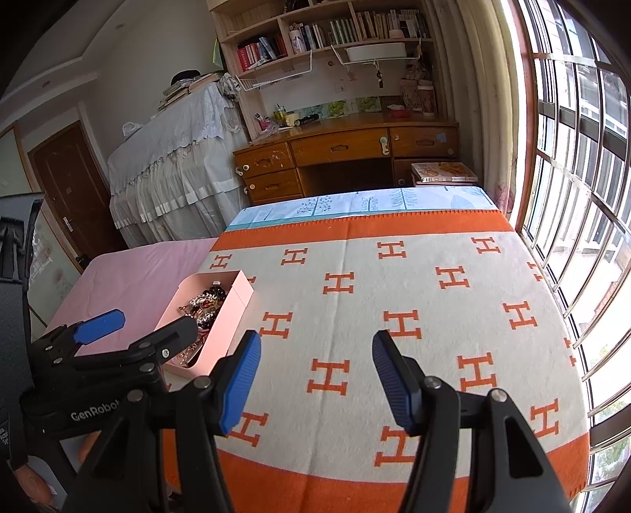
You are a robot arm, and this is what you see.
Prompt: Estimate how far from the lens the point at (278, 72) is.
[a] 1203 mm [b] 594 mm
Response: a

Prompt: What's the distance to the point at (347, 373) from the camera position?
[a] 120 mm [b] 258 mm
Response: b

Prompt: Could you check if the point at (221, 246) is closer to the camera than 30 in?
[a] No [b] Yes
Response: b

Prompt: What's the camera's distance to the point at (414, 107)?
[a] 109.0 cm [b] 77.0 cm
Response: a

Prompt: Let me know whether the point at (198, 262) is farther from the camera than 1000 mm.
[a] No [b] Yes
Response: a

